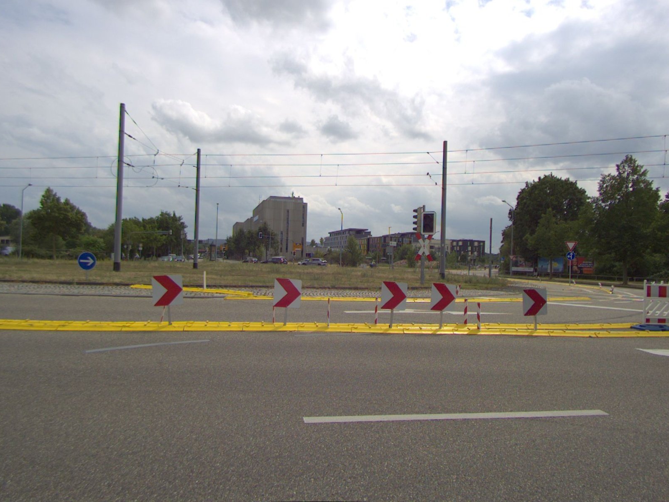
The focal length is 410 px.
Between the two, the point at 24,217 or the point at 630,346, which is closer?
the point at 630,346

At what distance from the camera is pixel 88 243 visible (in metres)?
76.0

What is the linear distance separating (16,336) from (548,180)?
73.4 m

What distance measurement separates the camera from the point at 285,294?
7490mm

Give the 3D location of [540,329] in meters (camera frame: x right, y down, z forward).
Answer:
(4.18, 1.53, 8.49)

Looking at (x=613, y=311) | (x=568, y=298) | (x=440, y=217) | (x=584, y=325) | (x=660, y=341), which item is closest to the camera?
(x=660, y=341)

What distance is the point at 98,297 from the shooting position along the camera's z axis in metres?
11.0

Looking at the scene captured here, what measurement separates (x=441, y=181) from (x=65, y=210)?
188ft

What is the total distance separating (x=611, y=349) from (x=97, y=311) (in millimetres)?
10182

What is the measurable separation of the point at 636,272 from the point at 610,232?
84.4ft

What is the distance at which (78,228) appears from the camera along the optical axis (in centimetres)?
6165

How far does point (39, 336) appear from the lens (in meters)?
6.43

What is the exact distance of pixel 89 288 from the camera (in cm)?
1339

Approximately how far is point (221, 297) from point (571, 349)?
861 centimetres

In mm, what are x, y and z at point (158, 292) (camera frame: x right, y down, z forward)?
(-3005, 679, 6934)

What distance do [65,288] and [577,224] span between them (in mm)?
49910

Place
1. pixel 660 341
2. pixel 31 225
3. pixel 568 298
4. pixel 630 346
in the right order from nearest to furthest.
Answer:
1. pixel 630 346
2. pixel 660 341
3. pixel 568 298
4. pixel 31 225

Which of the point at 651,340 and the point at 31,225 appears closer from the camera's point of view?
the point at 651,340

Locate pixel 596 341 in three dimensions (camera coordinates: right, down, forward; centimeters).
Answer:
(493, 163, 791)

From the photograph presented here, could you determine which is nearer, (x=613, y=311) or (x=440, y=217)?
(x=613, y=311)

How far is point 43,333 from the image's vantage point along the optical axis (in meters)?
6.56

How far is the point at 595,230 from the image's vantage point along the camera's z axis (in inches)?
1739

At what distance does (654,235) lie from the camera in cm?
3932
